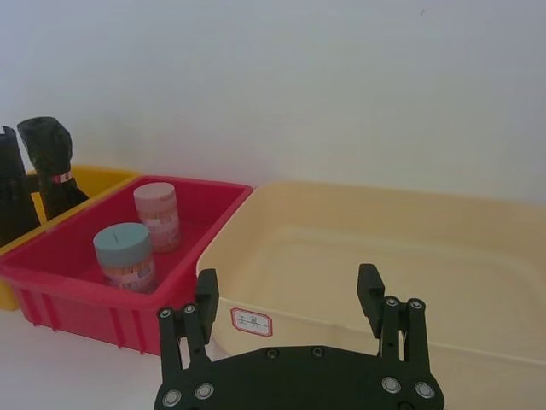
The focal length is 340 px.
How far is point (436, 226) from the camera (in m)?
0.43
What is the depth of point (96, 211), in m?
0.40
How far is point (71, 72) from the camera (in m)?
0.47
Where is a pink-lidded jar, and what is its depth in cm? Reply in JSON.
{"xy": [156, 205], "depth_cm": 39.6}
